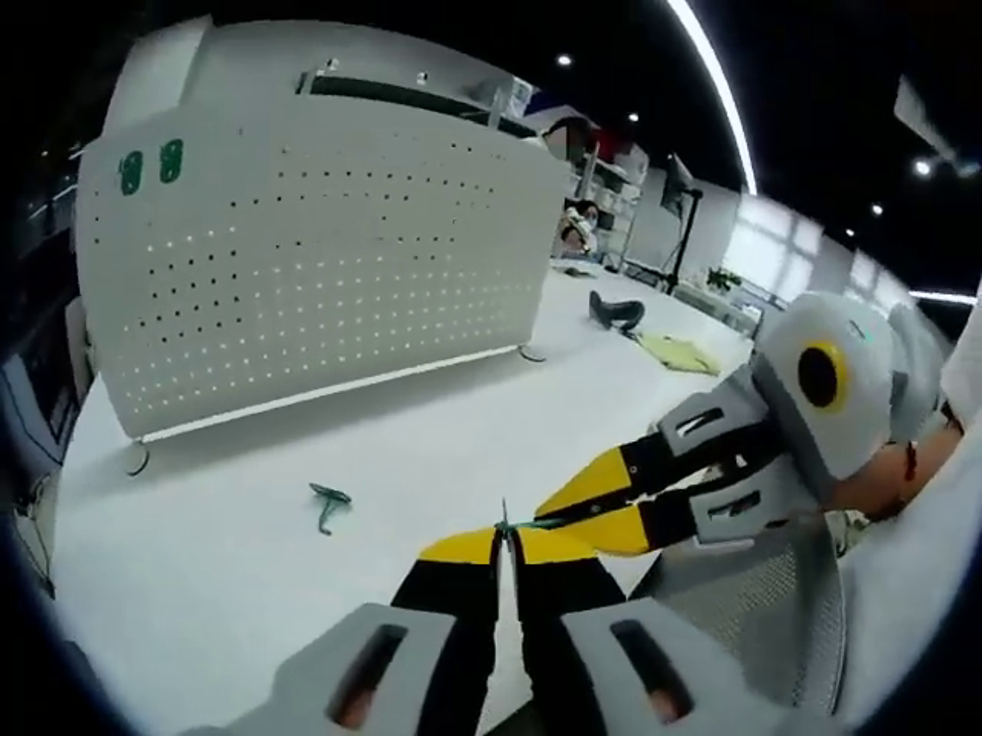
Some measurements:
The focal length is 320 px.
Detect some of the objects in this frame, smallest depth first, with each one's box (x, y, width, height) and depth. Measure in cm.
- yellow-green cloth: [635, 333, 85, 43], 79.7 cm
- black curved object: [589, 291, 55, 42], 91.2 cm
- black monitor: [660, 153, 34, 68], 154.7 cm
- green potted plant: [706, 268, 37, 25], 312.5 cm

